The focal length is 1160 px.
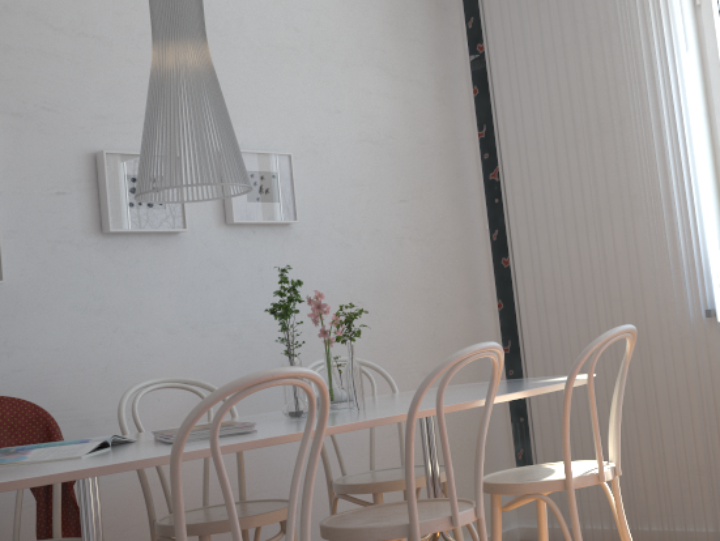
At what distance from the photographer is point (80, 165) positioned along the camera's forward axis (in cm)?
391

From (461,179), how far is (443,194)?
15 centimetres

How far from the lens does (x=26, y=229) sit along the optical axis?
375 cm

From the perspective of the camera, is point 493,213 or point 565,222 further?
point 493,213

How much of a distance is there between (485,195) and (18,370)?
2407mm

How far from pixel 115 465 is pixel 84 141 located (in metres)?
1.86

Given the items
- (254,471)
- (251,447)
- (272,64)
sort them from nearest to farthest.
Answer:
1. (251,447)
2. (254,471)
3. (272,64)

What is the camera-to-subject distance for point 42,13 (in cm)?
388

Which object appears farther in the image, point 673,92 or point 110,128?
point 673,92

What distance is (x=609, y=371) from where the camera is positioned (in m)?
4.76

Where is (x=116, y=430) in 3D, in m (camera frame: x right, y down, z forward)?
(-0.78, 0.52, 3.89)

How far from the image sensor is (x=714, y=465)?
443 centimetres

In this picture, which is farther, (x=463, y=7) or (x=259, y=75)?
(x=463, y=7)

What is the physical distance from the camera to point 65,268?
3.83m

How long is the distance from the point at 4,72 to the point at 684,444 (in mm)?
2850

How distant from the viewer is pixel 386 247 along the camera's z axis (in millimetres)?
4861

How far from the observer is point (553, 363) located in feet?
16.3

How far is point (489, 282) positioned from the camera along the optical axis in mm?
5306

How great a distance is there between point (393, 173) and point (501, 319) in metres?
0.88

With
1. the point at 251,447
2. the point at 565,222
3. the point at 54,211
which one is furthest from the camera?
the point at 565,222

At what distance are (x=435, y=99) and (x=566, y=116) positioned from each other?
0.64 meters

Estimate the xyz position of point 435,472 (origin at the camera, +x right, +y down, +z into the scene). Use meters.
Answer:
(0.23, 0.61, 3.50)

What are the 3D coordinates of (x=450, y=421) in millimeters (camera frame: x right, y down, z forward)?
(391, 651, 5005)
